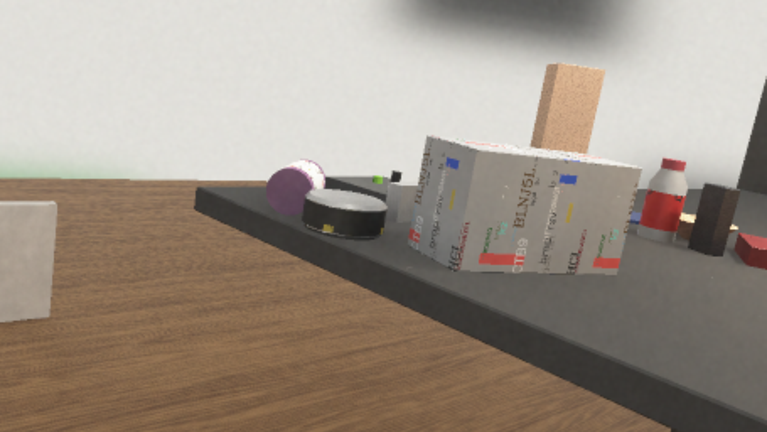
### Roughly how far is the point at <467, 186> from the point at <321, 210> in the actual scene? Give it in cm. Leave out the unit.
15.0

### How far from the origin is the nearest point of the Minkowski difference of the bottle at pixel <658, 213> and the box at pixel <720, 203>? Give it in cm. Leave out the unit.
2.7

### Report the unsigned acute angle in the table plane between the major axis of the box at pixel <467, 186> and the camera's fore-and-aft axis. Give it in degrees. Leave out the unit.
60

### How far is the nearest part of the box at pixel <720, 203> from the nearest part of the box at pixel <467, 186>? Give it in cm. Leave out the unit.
25.7

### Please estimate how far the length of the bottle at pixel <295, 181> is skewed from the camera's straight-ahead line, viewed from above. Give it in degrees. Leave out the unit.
2

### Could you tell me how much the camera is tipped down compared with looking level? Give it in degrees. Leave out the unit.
11

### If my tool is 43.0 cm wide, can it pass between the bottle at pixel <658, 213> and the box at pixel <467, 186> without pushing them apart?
no

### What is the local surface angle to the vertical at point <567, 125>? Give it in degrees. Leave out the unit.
0

